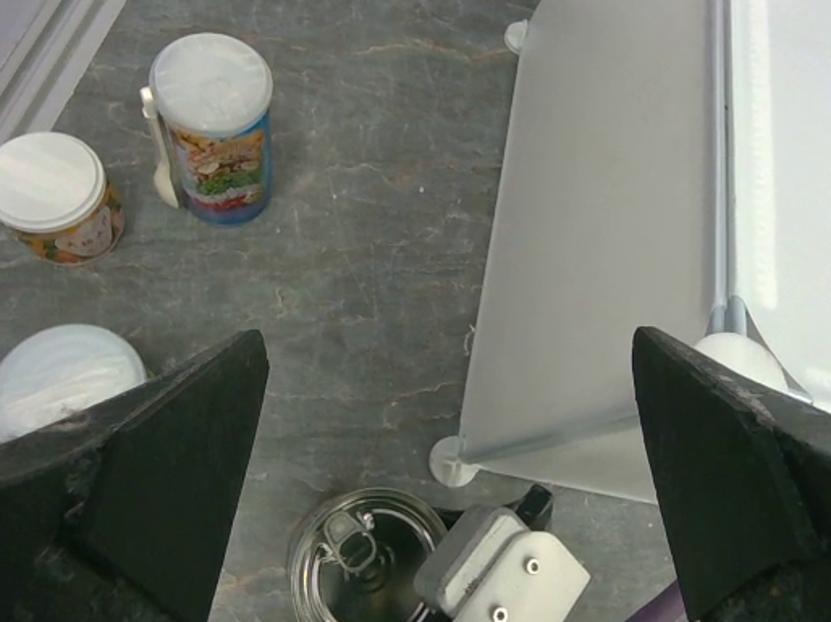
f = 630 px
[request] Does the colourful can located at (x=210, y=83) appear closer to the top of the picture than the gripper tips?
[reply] Yes.
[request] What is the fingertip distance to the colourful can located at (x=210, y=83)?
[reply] 0.277 meters away.
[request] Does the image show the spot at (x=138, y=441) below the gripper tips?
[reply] Yes.
